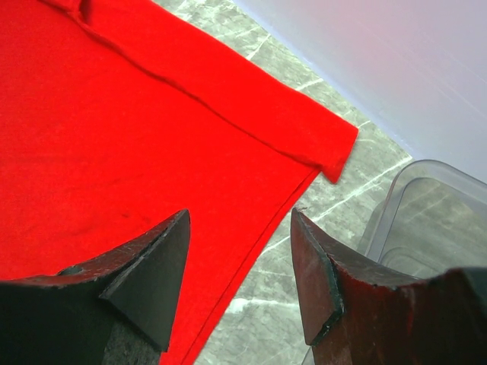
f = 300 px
[request] Is the red cloth at (135,121) leftward or rightward of the gripper?
[reply] Left
[request] Tool tip moves 0.1 m along its heading. Still short of the red cloth at (135,121) afterwards? Answer yes or no.
[reply] Yes
